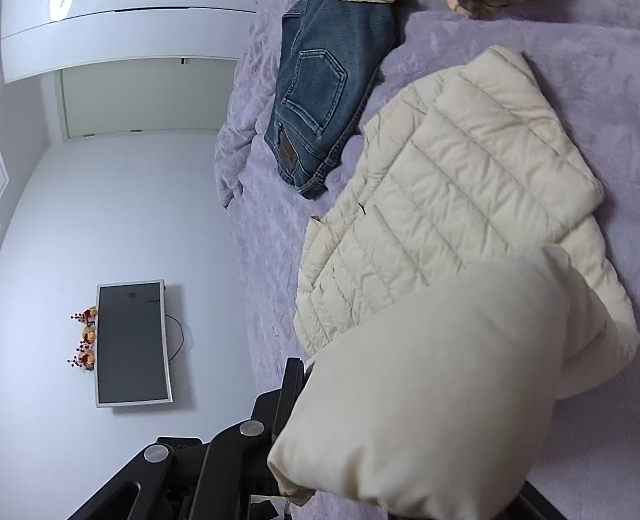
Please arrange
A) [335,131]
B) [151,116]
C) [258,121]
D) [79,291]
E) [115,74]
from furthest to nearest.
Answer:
[151,116] → [115,74] → [79,291] → [258,121] → [335,131]

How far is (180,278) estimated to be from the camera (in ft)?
6.15

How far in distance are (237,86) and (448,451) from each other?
1.17 meters

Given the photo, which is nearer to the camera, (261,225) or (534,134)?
(534,134)

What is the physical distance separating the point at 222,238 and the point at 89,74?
192.2 centimetres

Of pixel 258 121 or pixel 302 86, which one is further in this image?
pixel 258 121

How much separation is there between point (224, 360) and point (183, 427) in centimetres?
46.5

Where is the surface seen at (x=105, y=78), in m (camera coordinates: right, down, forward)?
(-1.772, -1.587, 1.818)

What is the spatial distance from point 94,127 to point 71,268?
1586 millimetres

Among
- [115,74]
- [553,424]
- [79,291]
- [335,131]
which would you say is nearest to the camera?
[553,424]

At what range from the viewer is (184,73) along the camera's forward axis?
7.061 feet

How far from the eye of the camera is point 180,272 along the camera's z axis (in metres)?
1.90

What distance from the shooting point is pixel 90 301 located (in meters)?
1.53

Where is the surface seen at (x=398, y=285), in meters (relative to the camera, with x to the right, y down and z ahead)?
(0.073, 0.023, 0.284)

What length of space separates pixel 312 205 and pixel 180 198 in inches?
80.24

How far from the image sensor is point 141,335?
4.948 feet

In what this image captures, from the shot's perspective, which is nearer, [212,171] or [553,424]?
[553,424]

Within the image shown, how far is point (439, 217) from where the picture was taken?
0.790ft

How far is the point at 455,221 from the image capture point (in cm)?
22.8

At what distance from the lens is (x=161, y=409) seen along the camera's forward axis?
54.26 inches

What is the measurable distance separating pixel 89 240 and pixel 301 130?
6.582ft

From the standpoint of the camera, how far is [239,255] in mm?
1130

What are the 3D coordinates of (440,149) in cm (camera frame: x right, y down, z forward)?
(9.8, -9.2, 23.3)
